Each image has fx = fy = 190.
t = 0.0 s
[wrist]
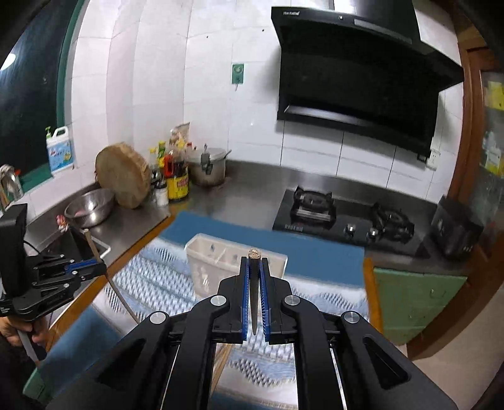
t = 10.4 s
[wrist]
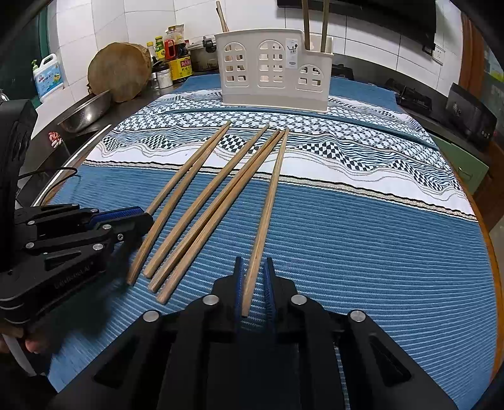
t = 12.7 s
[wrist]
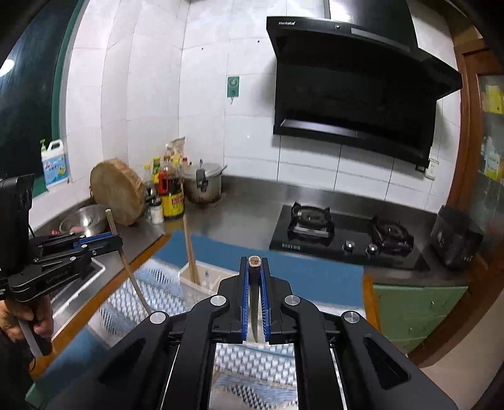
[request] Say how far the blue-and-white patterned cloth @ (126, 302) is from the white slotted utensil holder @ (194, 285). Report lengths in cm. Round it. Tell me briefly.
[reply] About 27 cm.
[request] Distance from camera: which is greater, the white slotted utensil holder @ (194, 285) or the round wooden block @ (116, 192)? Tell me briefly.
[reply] The round wooden block, it's more distant.
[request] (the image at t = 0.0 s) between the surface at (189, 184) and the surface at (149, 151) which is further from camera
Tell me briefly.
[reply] That would be the surface at (189, 184).
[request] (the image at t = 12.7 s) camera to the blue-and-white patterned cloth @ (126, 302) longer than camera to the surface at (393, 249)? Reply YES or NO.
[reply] NO
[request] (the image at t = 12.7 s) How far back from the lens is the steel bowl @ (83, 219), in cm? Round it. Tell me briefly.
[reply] That's 70 cm.
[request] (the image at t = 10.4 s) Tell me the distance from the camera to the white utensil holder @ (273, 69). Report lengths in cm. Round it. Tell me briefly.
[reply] 24 cm or so.
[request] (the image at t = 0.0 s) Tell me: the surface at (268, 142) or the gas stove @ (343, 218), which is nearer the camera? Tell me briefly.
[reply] The gas stove @ (343, 218), it seems.
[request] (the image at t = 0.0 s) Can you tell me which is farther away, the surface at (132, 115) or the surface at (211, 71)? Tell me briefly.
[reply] The surface at (211, 71) is more distant.
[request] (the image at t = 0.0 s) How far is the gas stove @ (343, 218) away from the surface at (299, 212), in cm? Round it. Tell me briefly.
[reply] Roughly 22 cm.
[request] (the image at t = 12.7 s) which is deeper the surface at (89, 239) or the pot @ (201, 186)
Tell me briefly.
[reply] It's the pot @ (201, 186).
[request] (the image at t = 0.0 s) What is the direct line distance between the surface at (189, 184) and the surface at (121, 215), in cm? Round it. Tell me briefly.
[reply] They're about 43 cm apart.
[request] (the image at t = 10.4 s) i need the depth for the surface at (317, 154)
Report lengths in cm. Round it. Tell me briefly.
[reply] That's 21 cm.
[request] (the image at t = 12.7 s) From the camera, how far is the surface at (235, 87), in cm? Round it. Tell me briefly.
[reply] Close to 91 cm.
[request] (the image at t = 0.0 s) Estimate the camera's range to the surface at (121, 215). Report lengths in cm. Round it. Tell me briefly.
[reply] That's 74 cm.
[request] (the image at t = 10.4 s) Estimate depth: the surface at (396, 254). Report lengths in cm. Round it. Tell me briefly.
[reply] I'd estimate 13 cm.
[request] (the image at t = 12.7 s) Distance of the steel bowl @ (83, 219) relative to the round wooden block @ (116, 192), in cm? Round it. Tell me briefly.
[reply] ~27 cm
